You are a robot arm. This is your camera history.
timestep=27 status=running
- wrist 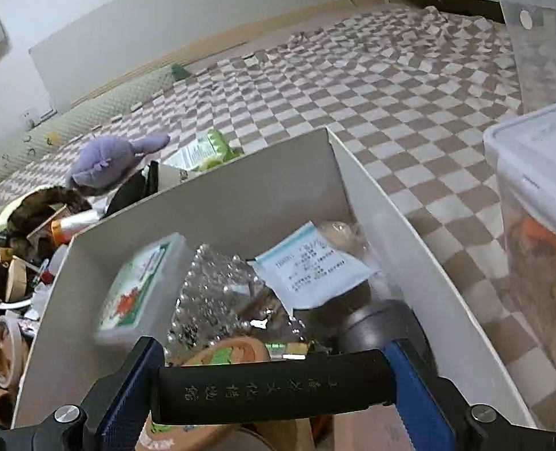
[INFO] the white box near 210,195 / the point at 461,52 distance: 673 mm
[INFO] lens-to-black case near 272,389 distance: 95 mm
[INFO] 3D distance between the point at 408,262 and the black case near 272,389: 120 mm
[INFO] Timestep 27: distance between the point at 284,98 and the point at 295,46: 425 mm
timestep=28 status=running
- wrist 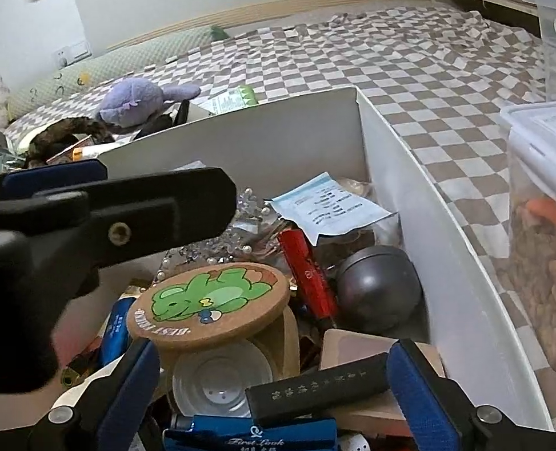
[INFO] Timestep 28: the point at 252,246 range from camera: 256 mm
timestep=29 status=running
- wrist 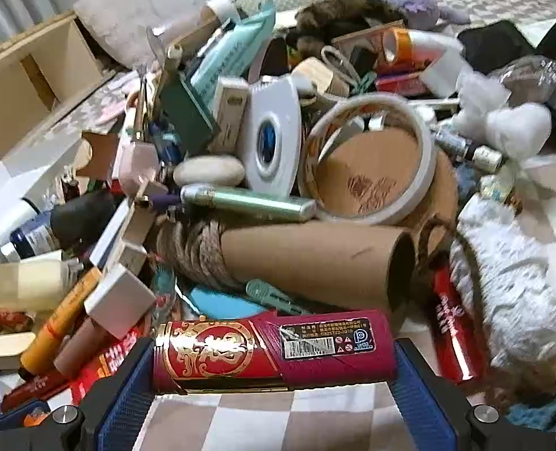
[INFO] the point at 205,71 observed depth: 250 mm
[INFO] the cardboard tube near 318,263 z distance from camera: 161 mm
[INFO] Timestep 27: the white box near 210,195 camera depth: 301 mm
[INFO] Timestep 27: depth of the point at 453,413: 68 mm
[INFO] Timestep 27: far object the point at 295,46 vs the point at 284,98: the point at 295,46
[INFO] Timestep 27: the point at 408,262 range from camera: 186 mm
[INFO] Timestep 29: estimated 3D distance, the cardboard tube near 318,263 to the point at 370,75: 248 mm
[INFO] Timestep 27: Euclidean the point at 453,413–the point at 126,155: 688 mm
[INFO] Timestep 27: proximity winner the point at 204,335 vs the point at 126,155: the point at 204,335
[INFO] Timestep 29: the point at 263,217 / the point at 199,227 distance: 41 mm
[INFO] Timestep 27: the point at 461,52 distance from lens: 635 mm
